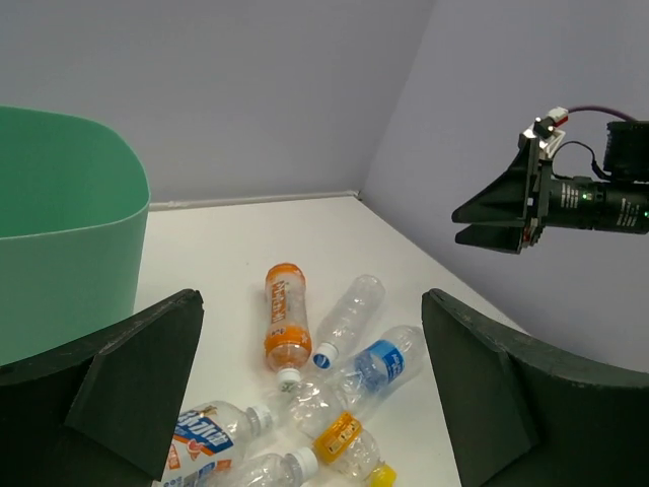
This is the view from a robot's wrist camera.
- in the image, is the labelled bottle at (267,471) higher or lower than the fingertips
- lower
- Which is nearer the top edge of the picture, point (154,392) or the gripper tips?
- the gripper tips
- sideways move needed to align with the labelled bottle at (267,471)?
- 53 mm to the left
